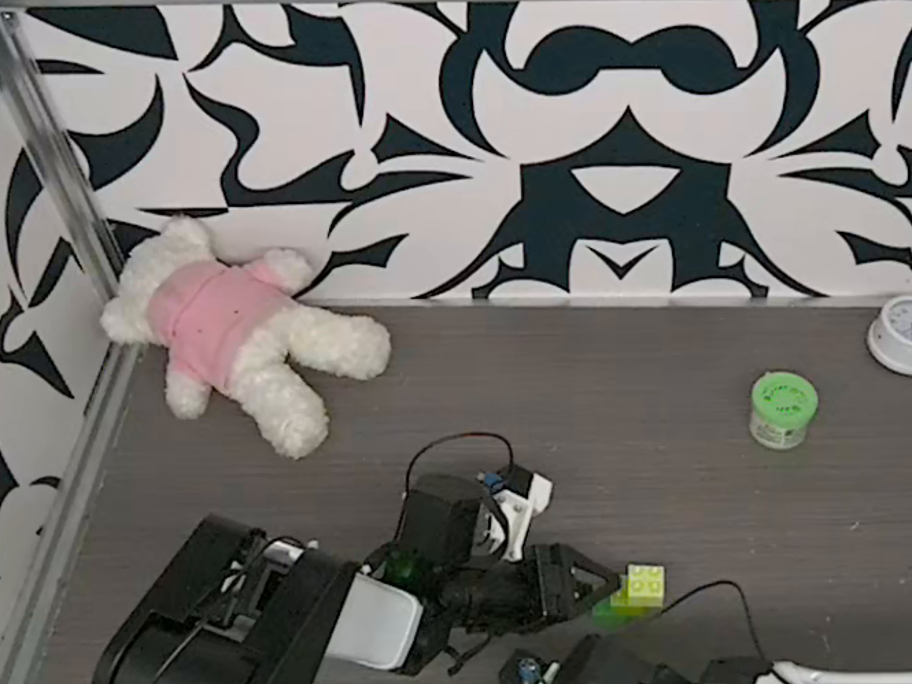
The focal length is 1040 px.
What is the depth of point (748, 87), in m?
1.064
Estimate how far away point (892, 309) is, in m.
1.174
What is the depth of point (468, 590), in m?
0.857
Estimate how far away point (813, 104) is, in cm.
108.4
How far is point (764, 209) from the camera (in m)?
1.177
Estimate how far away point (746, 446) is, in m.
1.108
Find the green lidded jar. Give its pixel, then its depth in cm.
(783, 402), 108.0 cm
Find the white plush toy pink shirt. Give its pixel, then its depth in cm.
(221, 324), 108.0 cm
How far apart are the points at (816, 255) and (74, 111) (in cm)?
82.6
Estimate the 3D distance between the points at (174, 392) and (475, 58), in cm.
47.2
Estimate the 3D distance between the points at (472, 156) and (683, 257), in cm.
27.7
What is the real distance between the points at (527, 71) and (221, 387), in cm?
45.4
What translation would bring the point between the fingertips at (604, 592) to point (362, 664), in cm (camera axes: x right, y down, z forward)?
-16.8, -0.1, -27.3
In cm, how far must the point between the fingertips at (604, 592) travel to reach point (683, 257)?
45.0
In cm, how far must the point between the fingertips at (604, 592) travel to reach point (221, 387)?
46.0
